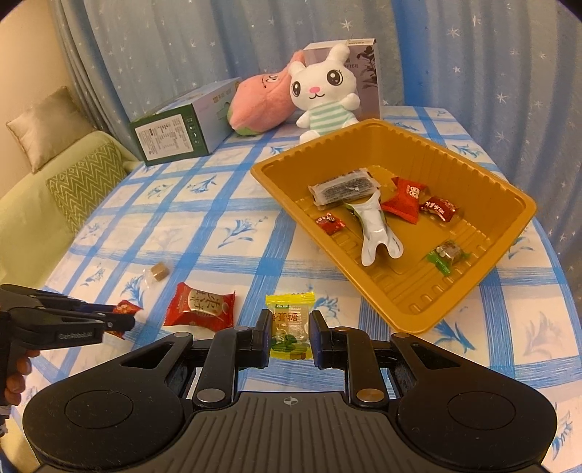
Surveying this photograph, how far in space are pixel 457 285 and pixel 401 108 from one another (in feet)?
1.903

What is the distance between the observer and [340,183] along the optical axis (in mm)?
335

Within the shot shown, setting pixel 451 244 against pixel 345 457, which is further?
pixel 451 244

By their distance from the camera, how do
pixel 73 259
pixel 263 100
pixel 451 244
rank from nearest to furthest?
pixel 451 244
pixel 73 259
pixel 263 100

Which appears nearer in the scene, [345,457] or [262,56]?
[345,457]

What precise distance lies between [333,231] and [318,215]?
0.039 m

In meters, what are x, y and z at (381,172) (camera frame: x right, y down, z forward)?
(0.134, -0.116, 0.373)

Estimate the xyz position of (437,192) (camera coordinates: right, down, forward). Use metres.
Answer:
(0.187, -0.075, 0.304)

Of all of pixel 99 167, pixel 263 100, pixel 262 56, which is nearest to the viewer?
pixel 263 100

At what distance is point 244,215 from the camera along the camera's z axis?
1.226ft

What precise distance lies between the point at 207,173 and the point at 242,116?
13.5cm

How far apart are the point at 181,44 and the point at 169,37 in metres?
0.093

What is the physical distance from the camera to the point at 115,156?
42.51 inches

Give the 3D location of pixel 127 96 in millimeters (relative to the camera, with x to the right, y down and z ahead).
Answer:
(-808, -769, 1007)

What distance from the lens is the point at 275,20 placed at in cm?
56.7

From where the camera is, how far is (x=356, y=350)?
79mm

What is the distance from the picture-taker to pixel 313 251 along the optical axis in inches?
11.92

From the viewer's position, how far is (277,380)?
21.0 cm

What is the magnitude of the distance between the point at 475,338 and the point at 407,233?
0.459ft

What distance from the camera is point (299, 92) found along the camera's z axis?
0.414 metres

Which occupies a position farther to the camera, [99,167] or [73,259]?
[99,167]

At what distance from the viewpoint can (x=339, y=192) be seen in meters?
0.327

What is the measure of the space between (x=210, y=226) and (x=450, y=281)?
0.311m
